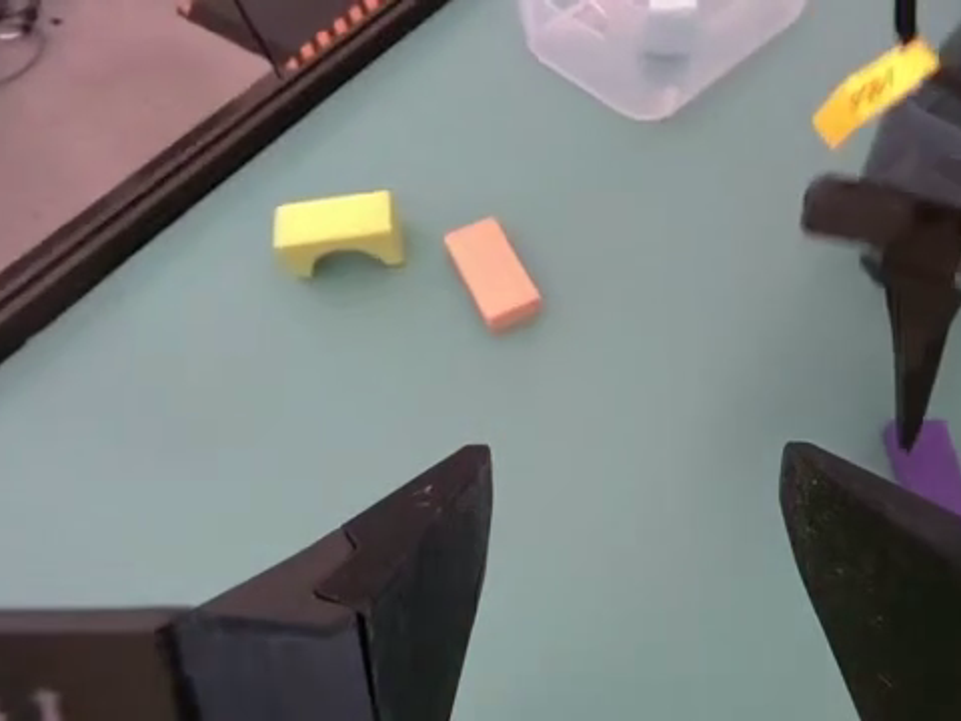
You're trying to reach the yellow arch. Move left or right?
left
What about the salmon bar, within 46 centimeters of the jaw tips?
Yes
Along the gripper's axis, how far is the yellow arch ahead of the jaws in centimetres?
24.0
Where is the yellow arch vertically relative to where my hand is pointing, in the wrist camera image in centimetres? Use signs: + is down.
-0.8
